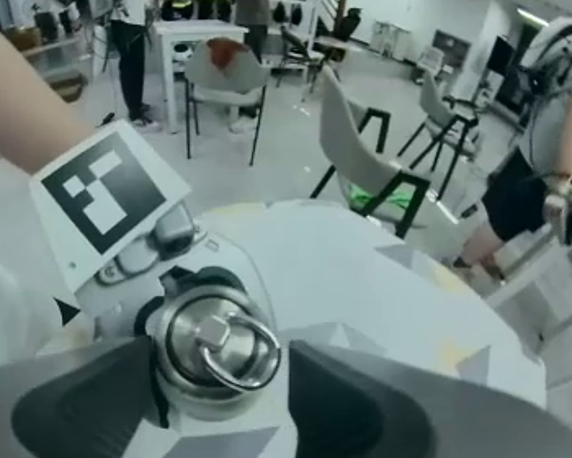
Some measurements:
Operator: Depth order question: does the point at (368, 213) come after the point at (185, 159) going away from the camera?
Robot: no
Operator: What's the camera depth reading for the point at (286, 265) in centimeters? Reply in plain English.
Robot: About 30.2 cm.
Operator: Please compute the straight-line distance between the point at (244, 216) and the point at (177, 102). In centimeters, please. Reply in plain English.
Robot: Straight line: 228.5 cm.
